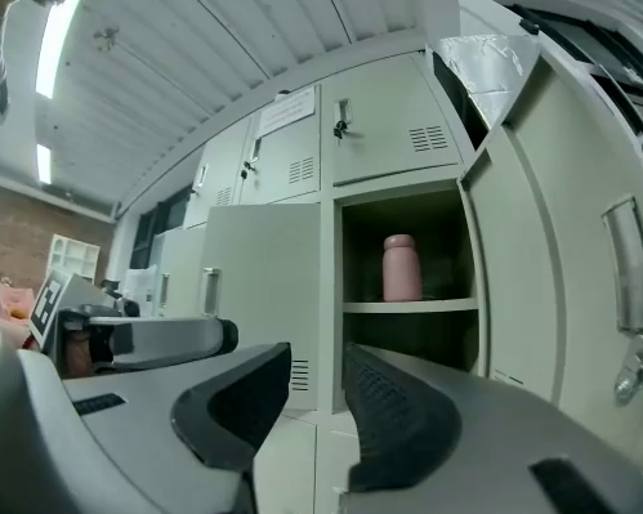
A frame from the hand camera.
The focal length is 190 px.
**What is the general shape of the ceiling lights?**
Long and narrow strips

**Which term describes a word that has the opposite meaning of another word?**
An antonym

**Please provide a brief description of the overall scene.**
The photograph shows an indoor room with a bank of pale metal lockers, one of which stands open with an item on its shelf. The jaws of a gripper extend into the foreground, and bright lights illuminate a ribbed white ceiling. A brown wall and a small white shelving unit are visible at the far left.

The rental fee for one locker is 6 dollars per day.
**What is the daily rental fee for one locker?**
The daily rental fee for one locker is 6 dollars.

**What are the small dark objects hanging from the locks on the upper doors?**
They appear to be keys left in the locks.

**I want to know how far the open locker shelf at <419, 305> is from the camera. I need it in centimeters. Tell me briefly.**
Roughly 33.5 cm.

